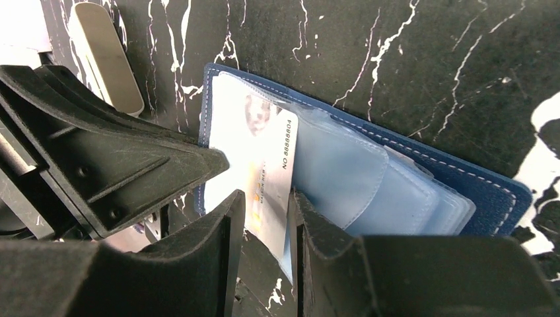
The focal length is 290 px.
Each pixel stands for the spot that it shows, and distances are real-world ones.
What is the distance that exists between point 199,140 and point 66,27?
324 millimetres

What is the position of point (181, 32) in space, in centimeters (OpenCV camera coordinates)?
(-6.6, -8.6, 18.9)

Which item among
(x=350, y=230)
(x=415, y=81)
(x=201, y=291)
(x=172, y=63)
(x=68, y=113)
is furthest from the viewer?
(x=172, y=63)

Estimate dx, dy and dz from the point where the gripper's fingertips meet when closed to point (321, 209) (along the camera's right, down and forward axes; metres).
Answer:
(0.027, 0.004, -0.017)

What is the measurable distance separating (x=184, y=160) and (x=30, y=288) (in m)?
0.145

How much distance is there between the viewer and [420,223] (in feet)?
0.331

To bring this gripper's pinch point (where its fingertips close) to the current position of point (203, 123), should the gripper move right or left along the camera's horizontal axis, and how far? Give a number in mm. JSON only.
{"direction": "left", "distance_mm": 40}

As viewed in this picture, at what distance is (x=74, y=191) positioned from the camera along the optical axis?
5.89 inches

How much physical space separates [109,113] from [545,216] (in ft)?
0.679

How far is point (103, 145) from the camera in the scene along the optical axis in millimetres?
159

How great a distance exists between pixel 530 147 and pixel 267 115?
10.2 centimetres

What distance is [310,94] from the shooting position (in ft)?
0.436

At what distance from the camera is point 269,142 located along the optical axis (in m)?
0.146

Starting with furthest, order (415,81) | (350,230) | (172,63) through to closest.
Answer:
(172,63)
(350,230)
(415,81)

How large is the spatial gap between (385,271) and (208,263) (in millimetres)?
48

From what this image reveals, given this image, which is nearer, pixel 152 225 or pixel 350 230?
pixel 350 230

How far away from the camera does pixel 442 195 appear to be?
9.6cm

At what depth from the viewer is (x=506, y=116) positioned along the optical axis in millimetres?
86

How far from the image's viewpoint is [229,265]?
96 millimetres

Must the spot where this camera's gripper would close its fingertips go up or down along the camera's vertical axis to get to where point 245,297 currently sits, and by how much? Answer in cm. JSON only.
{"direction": "down", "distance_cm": 9.7}

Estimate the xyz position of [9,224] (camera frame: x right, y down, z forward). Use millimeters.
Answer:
(-155, 36, 162)

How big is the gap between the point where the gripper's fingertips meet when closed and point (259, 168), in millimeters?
16

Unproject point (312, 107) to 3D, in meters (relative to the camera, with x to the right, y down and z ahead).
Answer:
(0.015, -0.025, 0.132)

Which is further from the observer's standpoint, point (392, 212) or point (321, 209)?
point (321, 209)

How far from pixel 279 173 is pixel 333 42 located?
0.067 meters

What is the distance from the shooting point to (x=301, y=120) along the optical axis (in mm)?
128
